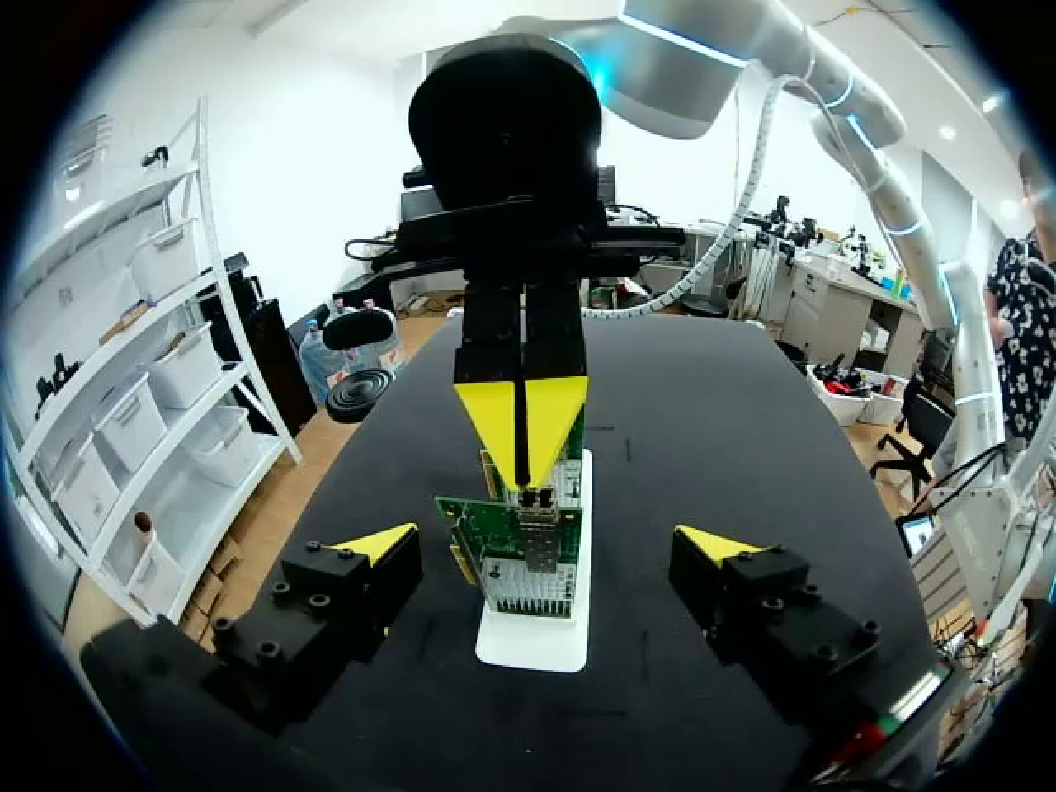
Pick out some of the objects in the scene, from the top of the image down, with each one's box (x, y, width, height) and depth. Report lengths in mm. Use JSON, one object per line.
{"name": "black office chair", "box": [680, 276, 67, 42], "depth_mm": 1930}
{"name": "plastic water bottle", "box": [363, 299, 43, 74], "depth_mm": 1810}
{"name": "plastic water bottle", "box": [299, 320, 51, 84], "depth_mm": 1655}
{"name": "black round stool", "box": [325, 368, 69, 56], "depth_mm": 1148}

